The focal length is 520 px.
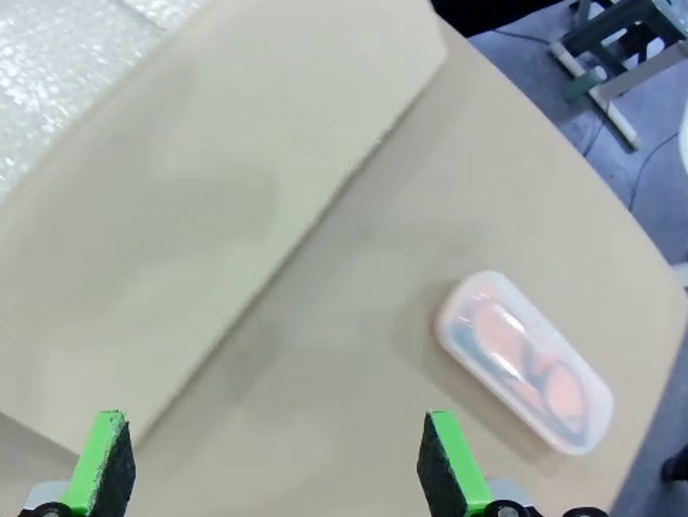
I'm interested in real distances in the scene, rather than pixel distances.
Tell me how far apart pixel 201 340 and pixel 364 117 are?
0.519ft

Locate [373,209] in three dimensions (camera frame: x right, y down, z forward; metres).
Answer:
(0.019, -0.032, 0.330)

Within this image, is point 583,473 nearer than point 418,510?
No

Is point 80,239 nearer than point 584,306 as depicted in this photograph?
Yes

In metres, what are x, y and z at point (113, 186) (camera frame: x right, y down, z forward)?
(-0.096, -0.031, 0.200)

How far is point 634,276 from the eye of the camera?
41.0cm

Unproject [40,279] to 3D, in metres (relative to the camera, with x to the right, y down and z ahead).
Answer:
(-0.123, 0.007, 0.185)

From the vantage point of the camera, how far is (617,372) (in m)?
0.388

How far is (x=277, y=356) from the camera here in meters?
0.294

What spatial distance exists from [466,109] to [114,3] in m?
0.260

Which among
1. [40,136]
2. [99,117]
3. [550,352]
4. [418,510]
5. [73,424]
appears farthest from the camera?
[550,352]

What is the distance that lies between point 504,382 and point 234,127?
0.243m

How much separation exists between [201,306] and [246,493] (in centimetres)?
11.6

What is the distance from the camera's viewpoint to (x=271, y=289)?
300mm

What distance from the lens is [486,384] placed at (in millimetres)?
336

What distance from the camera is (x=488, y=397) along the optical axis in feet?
1.113

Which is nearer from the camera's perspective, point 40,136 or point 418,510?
point 40,136

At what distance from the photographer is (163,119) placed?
0.682ft

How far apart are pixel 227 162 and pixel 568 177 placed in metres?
0.290

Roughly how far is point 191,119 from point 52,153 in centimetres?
6.5

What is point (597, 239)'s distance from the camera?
398 mm

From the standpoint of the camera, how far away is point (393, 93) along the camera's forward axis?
312 mm

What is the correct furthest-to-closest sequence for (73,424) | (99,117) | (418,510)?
(418,510) > (73,424) > (99,117)
